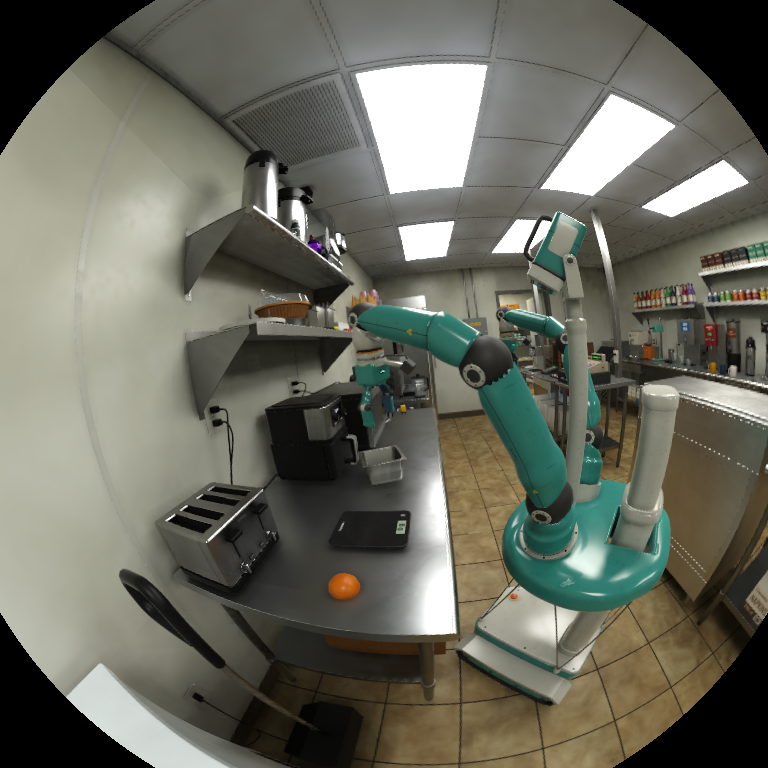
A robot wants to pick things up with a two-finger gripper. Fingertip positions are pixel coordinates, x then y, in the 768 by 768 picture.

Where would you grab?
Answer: [[325, 591], [360, 578]]

